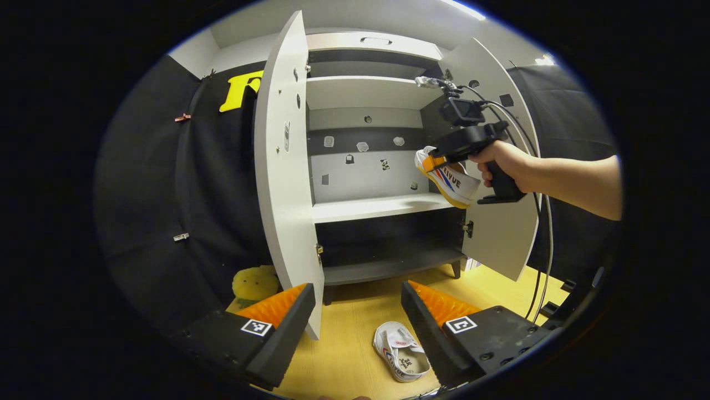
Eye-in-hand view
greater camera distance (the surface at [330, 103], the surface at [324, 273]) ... The surface at [330, 103].
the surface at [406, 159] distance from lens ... 71.0 cm.
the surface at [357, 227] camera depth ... 69.0 cm.
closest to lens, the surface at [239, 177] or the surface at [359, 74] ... The surface at [359, 74].
